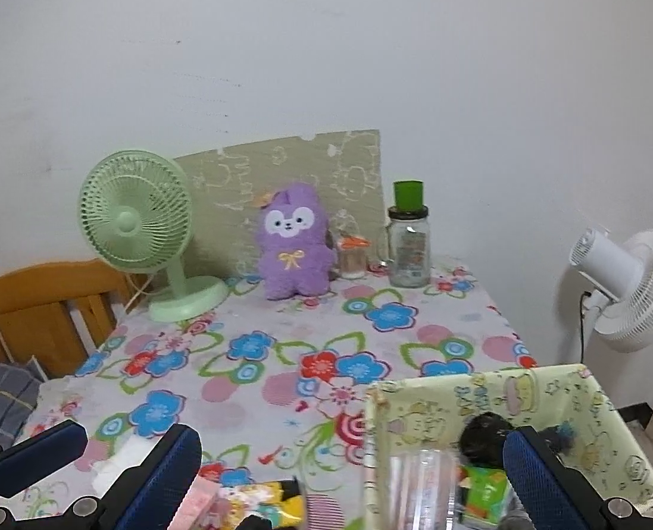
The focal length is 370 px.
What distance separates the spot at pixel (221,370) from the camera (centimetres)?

47.6 cm

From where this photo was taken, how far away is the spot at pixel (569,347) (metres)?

0.837 m

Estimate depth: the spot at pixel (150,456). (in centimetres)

8.2 cm

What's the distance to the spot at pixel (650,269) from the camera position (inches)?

20.7 in

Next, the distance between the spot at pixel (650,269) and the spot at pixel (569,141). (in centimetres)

32.8 cm

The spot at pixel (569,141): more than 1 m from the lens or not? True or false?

False

